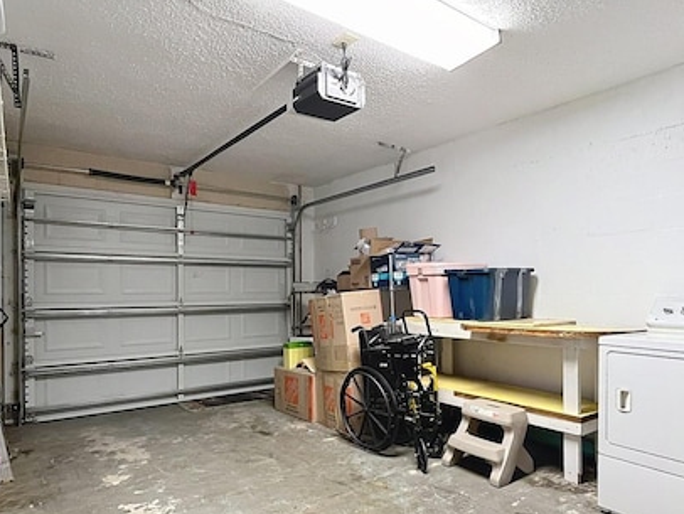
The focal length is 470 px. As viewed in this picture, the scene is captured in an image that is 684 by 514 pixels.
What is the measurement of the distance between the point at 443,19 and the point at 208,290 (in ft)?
12.9

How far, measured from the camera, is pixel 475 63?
288 centimetres

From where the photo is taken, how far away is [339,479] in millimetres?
2780

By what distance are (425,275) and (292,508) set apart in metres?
2.18

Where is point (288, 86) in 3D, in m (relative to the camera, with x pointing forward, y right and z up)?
(3.26, -0.34, 1.10)

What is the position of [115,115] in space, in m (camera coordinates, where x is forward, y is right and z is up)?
(3.78, -1.71, 1.05)

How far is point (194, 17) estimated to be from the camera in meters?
2.45

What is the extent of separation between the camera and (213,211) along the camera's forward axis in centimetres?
551

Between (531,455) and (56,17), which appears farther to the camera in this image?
(531,455)

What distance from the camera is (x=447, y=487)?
8.65ft

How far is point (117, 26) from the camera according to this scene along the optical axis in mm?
2525

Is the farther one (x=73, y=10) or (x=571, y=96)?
(x=571, y=96)

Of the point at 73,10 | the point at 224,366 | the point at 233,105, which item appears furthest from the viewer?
the point at 224,366

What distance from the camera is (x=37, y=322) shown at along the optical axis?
4.46 meters

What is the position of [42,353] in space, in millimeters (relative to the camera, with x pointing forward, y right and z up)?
(4456, -2809, -929)

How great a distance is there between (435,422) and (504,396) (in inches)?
20.5

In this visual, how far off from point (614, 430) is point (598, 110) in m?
2.14

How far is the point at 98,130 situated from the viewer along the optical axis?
4.13 m

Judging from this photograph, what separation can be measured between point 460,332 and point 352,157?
2.31m

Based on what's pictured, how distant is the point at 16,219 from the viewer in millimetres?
4516

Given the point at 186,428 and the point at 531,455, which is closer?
the point at 531,455

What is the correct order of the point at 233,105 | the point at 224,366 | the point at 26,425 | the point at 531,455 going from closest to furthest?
the point at 531,455, the point at 233,105, the point at 26,425, the point at 224,366

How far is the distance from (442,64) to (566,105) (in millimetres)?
1259
